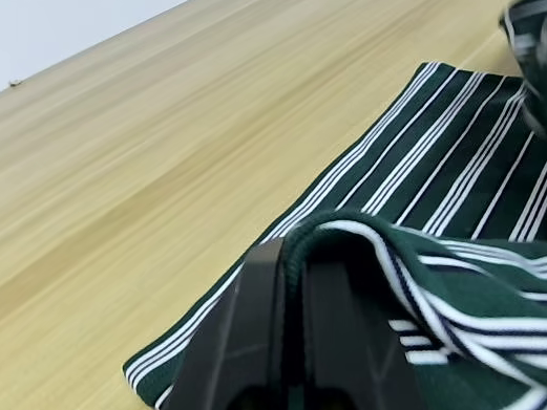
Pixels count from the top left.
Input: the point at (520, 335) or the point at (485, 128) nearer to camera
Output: point at (520, 335)
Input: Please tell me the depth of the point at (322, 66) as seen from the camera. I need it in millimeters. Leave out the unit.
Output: 357
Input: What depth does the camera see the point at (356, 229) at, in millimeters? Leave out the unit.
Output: 76
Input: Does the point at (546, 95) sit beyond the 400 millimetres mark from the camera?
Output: No
